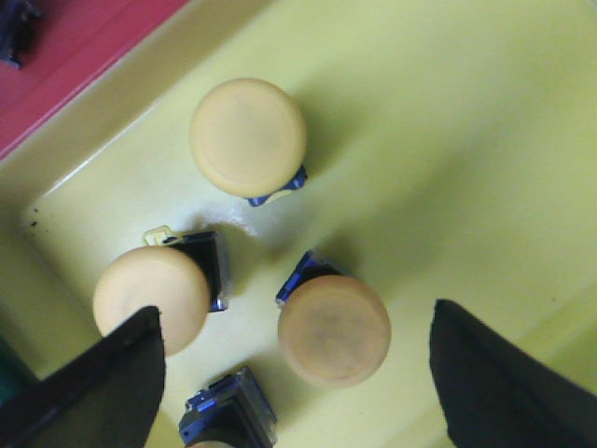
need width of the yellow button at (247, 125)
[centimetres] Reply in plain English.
The true width of the yellow button at (247, 125) is 3.8 centimetres.

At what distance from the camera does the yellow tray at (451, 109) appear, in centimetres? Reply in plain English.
Looking through the camera, the yellow tray at (451, 109) is about 22.5 centimetres away.

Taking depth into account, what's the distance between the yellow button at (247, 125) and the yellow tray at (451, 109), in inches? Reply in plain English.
A straight line from the yellow button at (247, 125) to the yellow tray at (451, 109) would be 4.7 inches long.

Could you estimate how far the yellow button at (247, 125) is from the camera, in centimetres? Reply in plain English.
The camera sees the yellow button at (247, 125) at a depth of 15.1 centimetres.

